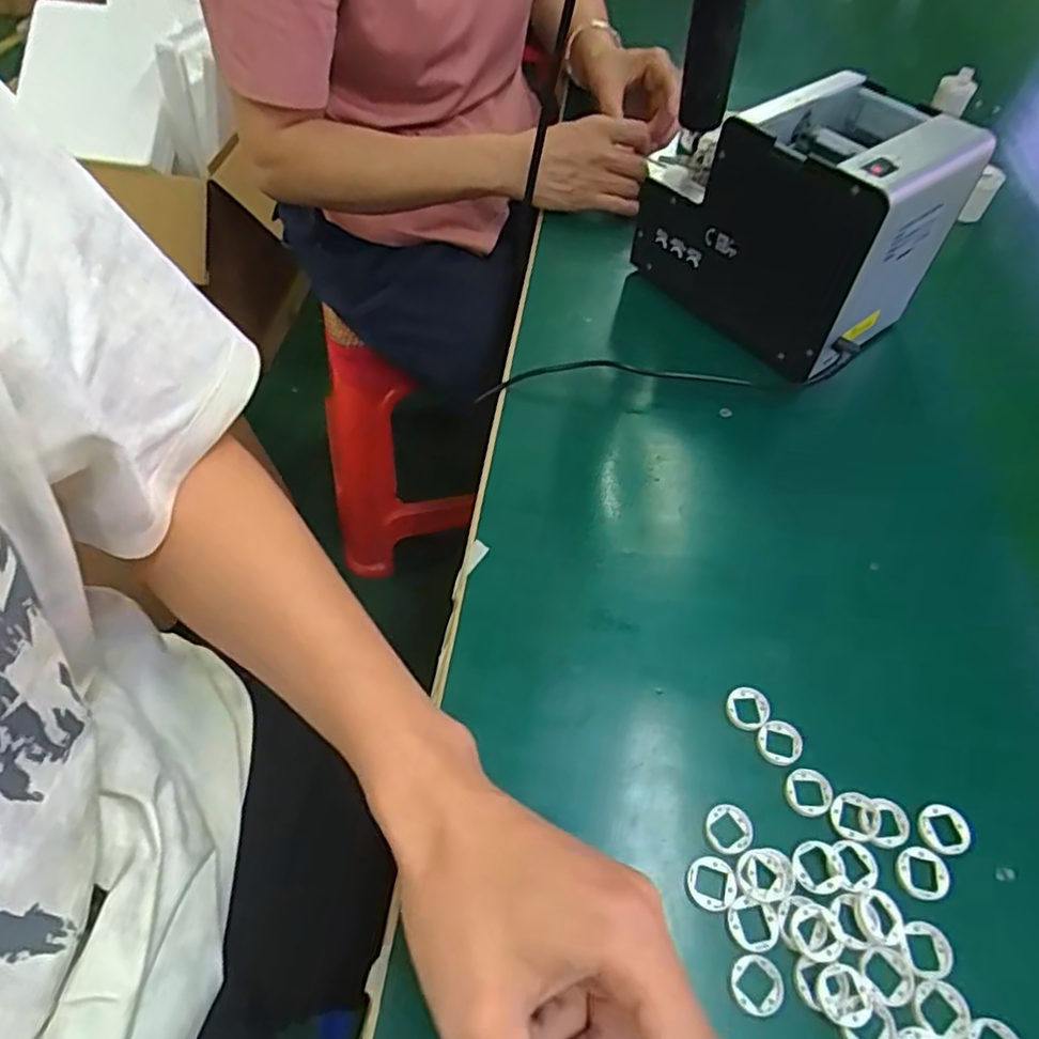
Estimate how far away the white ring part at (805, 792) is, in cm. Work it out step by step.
Opposite edges: (809, 768), (809, 817)
Physical size ≈ 2.4 cm
Apparent size = 817 - 768 = 49 px
Focal length ≈ 710 px
Distance = focal length * physical size / apparent size = 710 * 2.4 / 49 = 34.8 cm
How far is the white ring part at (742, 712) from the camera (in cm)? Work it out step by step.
Opposite edges: (747, 686), (747, 732)
Physical size ≈ 2.4 cm
Apparent size = 732 - 686 = 46 px
Distance = focal length * physical size / apparent size = 710 * 2.4 / 46 = 37.0 cm
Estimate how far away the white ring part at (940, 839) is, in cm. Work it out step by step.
Opposite edges: (918, 830), (970, 830)
Physical size ≈ 2.5 cm
Apparent size = 970 - 918 = 52 px
Distance = focal length * physical size / apparent size = 710 * 2.5 / 52 = 34.1 cm
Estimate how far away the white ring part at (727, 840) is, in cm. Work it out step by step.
Opposite edges: (729, 804), (729, 856)
Physical size ≈ 2.5 cm
Apparent size = 856 - 804 = 52 px
Distance = focal length * physical size / apparent size = 710 * 2.5 / 52 = 34.1 cm
